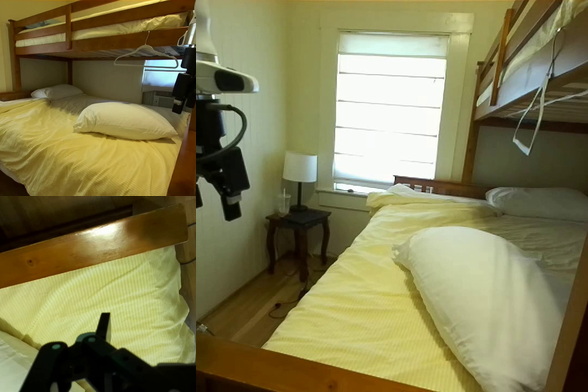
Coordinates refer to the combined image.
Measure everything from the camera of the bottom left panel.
Guess how far point (67, 289) is from the lens. (Unit: centimetres) Answer in JSON.
Answer:
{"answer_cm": 51.0}
Please identify which of point (61, 331) and the wooden end rail at (74, 250) is nearest the camera. Answer in JSON.
Answer:
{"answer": "wooden end rail at (74, 250)"}
the depth at point (190, 279)? (Unit: centimetres) Answer in JSON.
Answer:
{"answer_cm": 133.7}
Hey, which is nearer the camera, point (31, 235) or point (161, 322)? Answer in JSON.
Answer:
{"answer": "point (161, 322)"}
